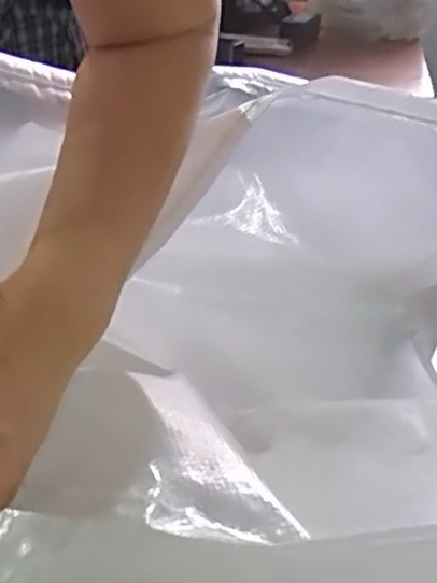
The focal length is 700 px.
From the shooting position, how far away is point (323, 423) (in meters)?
0.426

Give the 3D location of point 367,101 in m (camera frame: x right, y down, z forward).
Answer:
(0.090, -0.116, 0.430)

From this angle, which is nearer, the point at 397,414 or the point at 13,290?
the point at 13,290

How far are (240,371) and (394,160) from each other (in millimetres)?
182

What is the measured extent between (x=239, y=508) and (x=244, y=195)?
0.225 metres

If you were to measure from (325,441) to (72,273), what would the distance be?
18.3cm

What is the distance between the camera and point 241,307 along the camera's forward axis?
50.5 centimetres

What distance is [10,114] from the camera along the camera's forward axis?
37.3 cm

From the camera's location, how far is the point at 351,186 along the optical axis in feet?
1.484

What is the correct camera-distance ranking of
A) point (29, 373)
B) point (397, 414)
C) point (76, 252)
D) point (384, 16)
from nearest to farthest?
1. point (29, 373)
2. point (76, 252)
3. point (397, 414)
4. point (384, 16)

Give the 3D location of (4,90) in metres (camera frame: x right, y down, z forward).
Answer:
(-0.117, -0.110, 0.368)

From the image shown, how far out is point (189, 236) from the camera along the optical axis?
0.489 m

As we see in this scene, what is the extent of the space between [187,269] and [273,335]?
0.254 ft

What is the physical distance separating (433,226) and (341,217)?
60 mm

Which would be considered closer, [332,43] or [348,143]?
[348,143]

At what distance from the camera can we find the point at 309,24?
5.236ft

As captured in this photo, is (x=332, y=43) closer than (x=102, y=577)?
No

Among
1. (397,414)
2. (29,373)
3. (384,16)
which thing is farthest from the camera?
(384,16)

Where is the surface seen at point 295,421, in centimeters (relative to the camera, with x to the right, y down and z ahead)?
(4.6, 7.8, 43.2)

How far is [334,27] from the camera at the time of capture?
1.574 m

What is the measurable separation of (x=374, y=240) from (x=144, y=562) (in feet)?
0.818

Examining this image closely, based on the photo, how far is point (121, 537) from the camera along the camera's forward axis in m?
0.431

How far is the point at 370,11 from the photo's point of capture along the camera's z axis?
4.974 ft
